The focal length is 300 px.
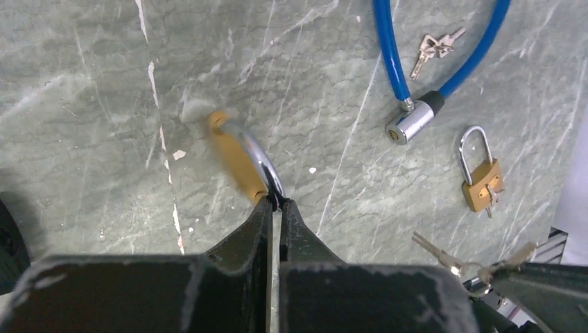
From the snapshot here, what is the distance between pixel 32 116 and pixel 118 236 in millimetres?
92

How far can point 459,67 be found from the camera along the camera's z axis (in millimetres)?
311

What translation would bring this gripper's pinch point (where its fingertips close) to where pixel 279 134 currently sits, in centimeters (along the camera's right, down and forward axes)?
(-0.5, -4.5, 9.3)

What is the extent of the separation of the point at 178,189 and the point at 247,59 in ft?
0.35

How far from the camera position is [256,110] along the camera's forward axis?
0.749ft

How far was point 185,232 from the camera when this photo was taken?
0.23 meters

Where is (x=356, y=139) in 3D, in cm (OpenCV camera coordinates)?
(5.8, -2.7, 27.7)

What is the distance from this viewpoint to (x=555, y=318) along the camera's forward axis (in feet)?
0.52

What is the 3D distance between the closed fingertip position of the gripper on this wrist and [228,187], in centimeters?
9.8

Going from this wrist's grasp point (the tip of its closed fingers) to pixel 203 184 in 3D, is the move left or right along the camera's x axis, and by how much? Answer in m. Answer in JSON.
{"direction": "left", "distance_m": 0.062}

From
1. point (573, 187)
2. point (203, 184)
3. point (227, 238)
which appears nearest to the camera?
point (227, 238)

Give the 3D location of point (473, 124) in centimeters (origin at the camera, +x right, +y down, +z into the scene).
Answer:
(21.0, -5.1, 34.7)

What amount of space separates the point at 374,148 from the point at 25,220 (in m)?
0.27

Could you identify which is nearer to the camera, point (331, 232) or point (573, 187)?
point (331, 232)

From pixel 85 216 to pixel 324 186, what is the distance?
7.33 inches

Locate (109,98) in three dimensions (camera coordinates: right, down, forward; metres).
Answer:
(-0.115, -0.043, 0.185)

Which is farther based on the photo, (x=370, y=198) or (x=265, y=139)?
(x=370, y=198)

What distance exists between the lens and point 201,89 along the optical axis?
207 millimetres

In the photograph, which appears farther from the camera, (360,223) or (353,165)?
(360,223)

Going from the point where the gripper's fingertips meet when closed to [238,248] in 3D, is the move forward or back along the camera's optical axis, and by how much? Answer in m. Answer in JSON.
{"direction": "back", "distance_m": 0.065}

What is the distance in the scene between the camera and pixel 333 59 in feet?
0.80

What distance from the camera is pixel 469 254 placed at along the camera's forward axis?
0.43 meters

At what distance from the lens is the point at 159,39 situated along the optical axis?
0.19 m

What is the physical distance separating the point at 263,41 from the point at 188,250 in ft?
0.56

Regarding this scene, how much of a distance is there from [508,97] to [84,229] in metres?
0.45

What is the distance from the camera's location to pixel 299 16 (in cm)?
22.2

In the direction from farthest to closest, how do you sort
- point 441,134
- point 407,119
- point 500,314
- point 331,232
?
point 500,314 > point 441,134 > point 331,232 > point 407,119
